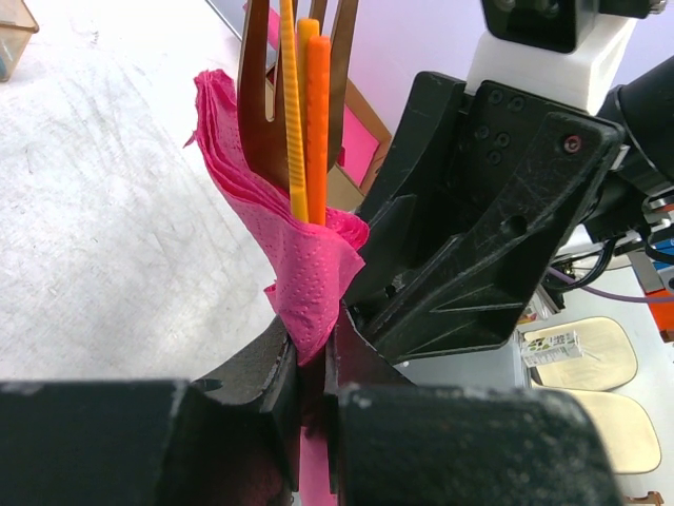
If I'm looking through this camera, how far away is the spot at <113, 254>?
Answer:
34.0cm
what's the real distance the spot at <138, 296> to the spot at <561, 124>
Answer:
32.3cm
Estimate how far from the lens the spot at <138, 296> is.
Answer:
34.2cm
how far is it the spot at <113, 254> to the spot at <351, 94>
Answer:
48.9cm
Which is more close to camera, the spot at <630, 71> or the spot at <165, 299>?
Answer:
the spot at <165, 299>
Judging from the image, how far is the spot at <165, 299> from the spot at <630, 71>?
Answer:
67.1cm
